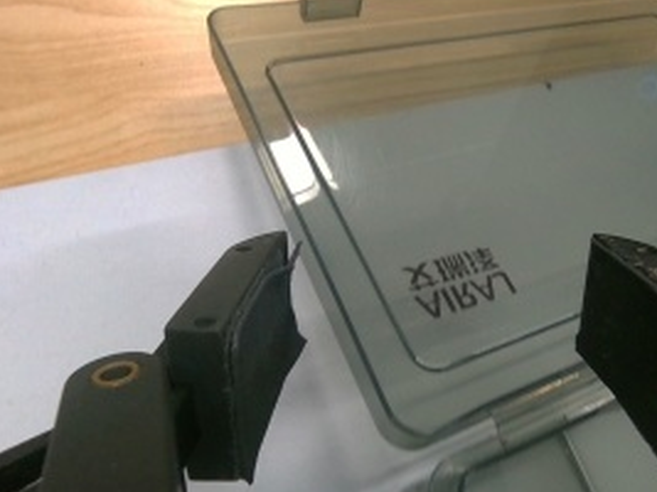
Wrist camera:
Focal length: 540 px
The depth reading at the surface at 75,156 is 171 mm.
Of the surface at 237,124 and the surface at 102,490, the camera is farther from the surface at 237,124.
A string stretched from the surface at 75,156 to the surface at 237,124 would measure 50 mm.
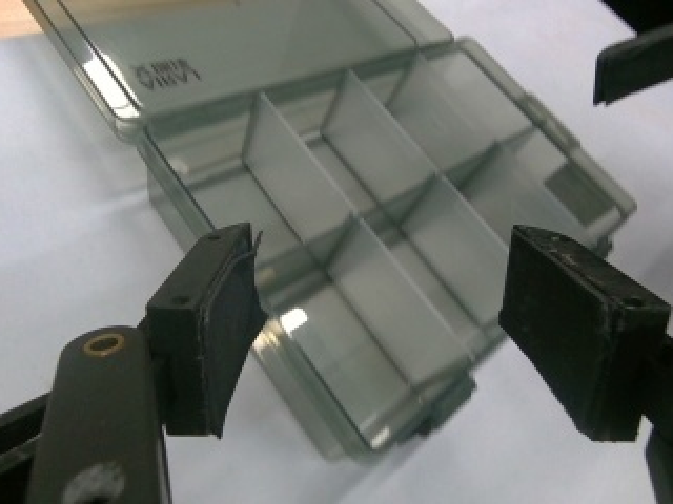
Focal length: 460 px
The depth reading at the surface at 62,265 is 164 mm.
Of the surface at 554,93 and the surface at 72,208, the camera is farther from the surface at 554,93.
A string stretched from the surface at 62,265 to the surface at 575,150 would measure 251 mm.
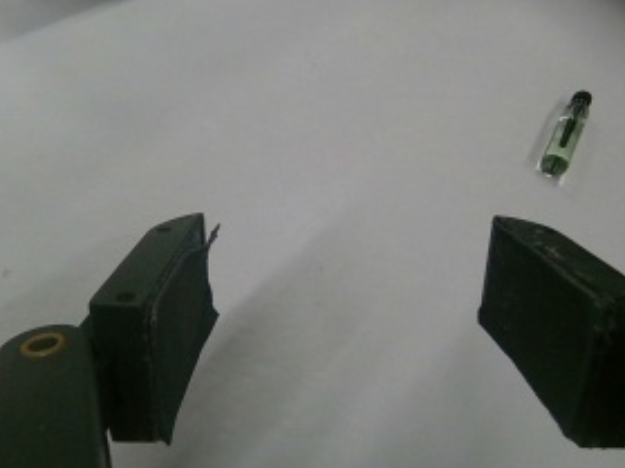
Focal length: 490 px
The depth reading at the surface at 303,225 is 156 mm.
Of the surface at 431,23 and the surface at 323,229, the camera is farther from the surface at 431,23.
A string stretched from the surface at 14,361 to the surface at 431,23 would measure 223 mm.
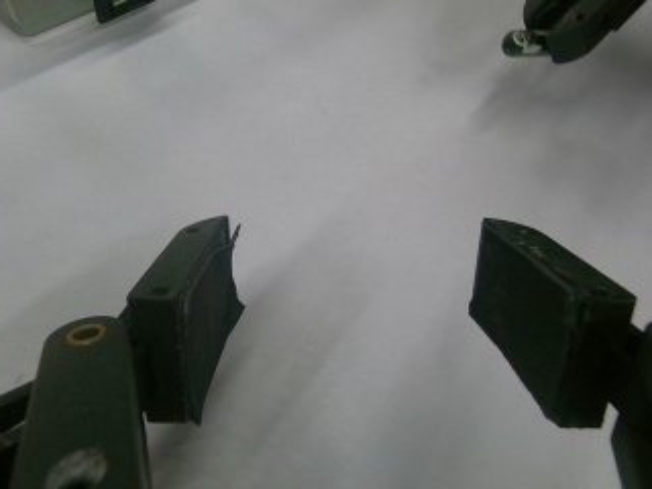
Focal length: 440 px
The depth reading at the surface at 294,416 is 118 mm.
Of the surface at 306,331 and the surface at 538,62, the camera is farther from the surface at 538,62.
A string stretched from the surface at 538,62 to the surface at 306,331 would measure 205 mm.
